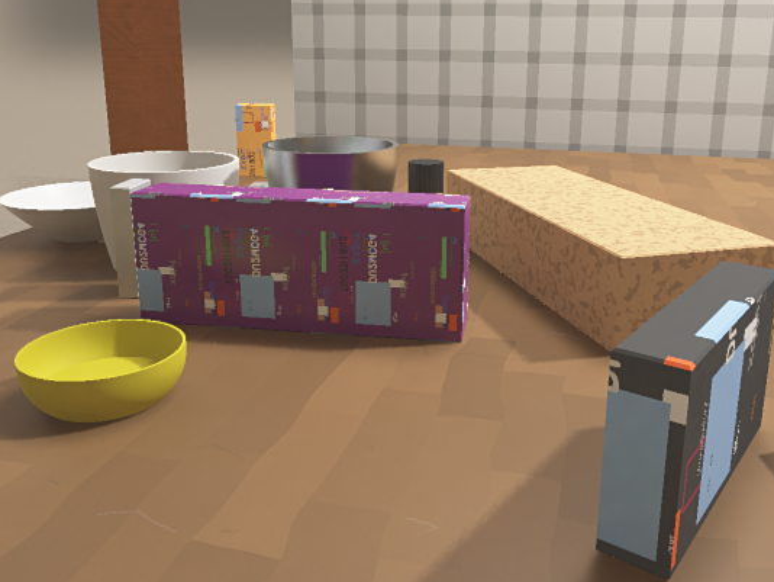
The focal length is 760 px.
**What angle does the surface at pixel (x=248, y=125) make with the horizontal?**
90°.

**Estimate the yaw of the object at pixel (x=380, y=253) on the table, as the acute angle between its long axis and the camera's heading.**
79°.

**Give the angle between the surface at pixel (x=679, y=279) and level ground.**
90°.

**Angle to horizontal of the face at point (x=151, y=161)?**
87°.

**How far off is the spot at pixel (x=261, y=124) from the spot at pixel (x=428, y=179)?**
18.1 centimeters.

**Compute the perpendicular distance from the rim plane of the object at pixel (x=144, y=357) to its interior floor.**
1.4 centimeters.

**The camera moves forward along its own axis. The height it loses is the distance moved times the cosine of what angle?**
71°.

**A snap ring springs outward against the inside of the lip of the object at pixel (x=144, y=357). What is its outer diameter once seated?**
5.3 centimeters.

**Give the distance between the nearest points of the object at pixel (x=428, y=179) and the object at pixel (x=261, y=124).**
14.8 centimeters.

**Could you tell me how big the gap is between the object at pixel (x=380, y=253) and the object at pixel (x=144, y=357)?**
4.1 centimeters.

